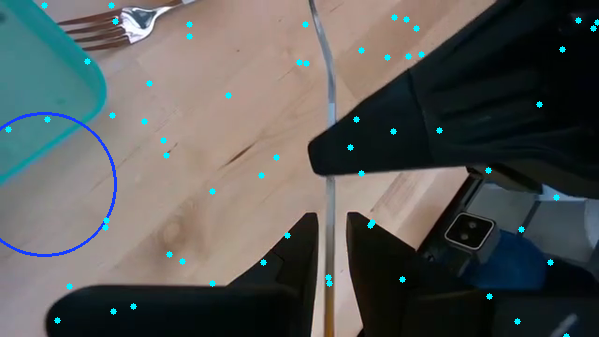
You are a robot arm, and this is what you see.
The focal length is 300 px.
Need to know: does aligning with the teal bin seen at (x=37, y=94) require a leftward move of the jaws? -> yes
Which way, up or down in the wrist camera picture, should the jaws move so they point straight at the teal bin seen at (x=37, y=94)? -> up
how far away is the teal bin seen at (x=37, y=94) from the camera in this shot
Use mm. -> ~182mm
